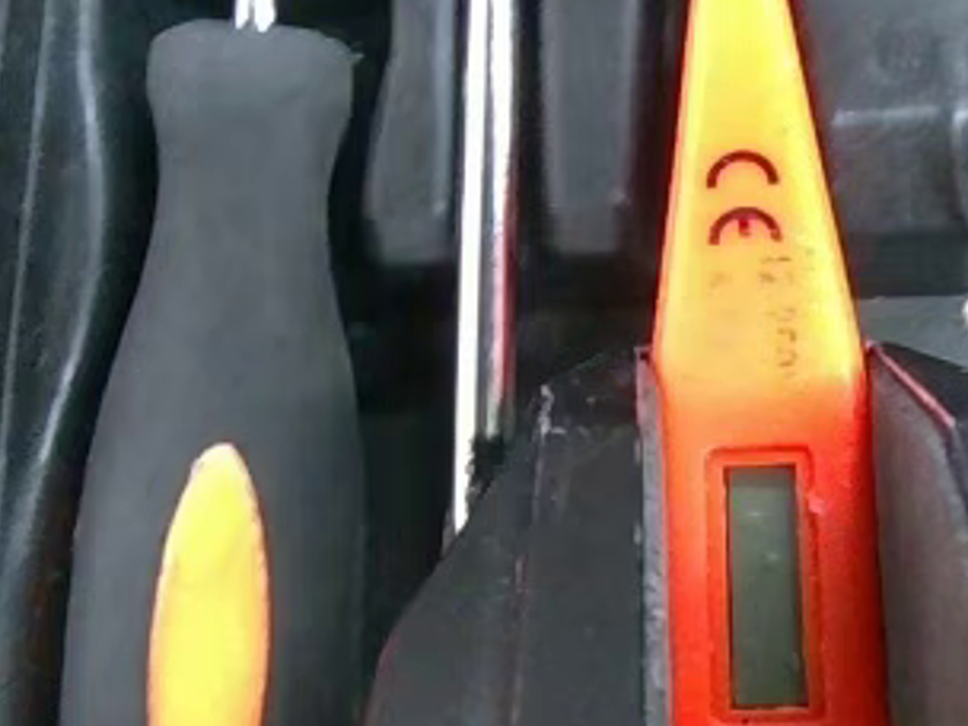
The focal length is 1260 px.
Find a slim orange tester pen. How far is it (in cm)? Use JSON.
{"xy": [756, 514], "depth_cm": 8.7}
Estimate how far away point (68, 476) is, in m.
0.100
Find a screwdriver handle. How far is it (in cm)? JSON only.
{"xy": [208, 676], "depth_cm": 9.1}
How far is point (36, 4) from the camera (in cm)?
10.9
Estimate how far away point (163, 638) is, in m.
0.092
